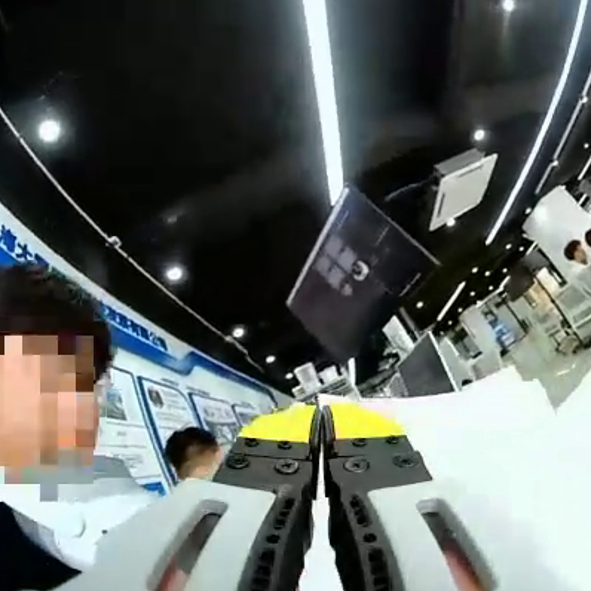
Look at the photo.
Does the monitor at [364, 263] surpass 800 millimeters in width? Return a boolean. false
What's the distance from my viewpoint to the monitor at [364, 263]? 95.1 centimeters
